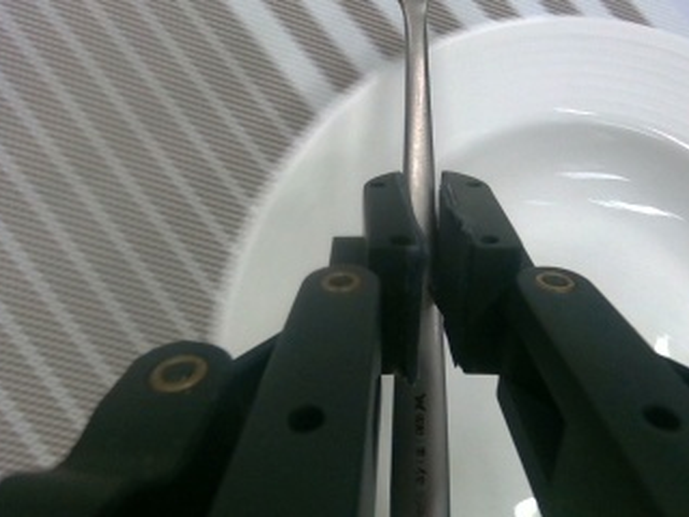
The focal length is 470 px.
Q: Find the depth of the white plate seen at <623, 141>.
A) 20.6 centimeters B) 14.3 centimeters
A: B
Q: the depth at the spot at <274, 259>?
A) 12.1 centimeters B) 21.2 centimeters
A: A
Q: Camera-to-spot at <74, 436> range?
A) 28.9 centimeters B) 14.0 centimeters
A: B
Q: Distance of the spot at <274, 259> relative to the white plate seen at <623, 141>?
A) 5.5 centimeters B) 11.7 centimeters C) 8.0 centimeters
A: B
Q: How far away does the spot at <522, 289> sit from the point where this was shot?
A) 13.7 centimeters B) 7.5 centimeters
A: B
